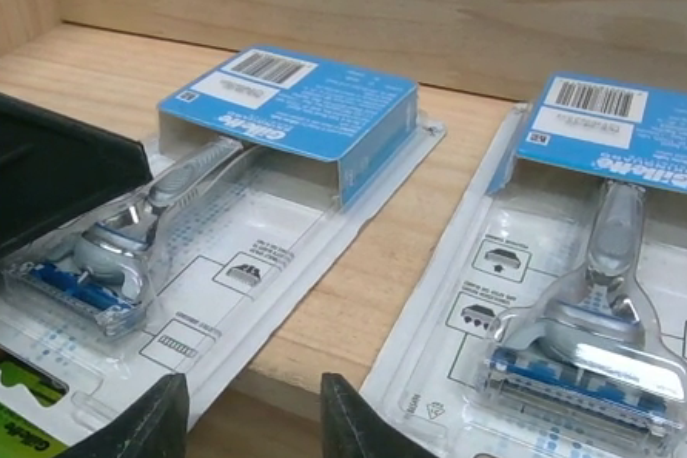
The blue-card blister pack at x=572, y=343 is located 8.2 cm from the end effector's fingertips.
